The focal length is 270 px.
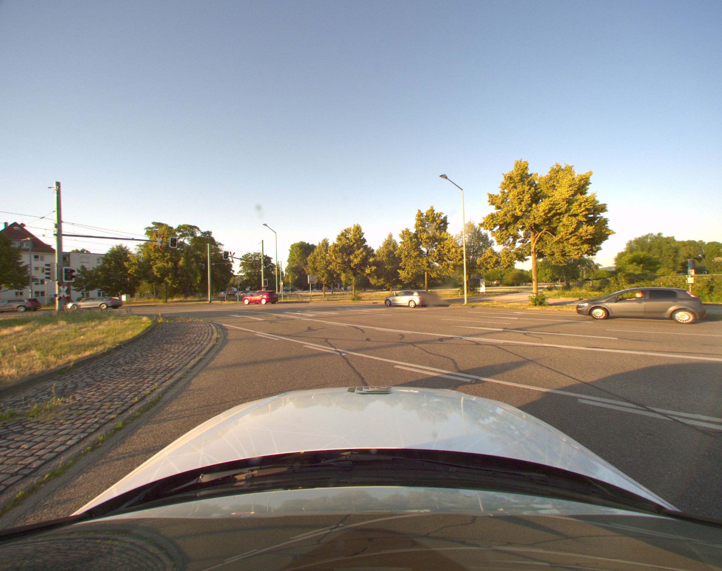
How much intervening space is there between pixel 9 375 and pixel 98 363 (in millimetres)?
1098

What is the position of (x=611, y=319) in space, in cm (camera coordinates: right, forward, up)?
(1096, 1206, -159)

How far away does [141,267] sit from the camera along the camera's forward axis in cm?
3917

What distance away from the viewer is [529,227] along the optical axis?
17806 millimetres

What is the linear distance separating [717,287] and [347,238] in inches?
1237

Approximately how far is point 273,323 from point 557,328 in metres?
11.4

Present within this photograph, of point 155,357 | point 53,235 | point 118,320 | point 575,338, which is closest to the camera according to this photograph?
point 155,357

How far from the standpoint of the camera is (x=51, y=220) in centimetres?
1896

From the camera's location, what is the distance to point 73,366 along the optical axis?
16.2 feet

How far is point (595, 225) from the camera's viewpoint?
1757 cm

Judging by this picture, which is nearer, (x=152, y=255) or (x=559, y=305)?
(x=559, y=305)

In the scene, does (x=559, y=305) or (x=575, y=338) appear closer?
(x=575, y=338)

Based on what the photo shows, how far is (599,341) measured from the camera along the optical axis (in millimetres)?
7358

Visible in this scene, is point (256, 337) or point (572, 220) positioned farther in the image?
point (572, 220)

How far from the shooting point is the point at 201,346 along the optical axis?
710 centimetres

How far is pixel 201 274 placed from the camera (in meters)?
55.5

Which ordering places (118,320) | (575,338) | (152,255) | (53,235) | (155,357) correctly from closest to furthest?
1. (155,357)
2. (575,338)
3. (118,320)
4. (53,235)
5. (152,255)

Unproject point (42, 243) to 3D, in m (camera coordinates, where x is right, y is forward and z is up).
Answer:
(-75.45, 63.06, 9.20)

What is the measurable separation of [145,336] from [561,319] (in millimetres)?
16348

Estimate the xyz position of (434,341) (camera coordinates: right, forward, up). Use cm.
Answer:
(195, 768, -162)

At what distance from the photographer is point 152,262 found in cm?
3872

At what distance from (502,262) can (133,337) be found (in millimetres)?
21373

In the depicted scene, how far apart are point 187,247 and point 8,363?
48786 millimetres
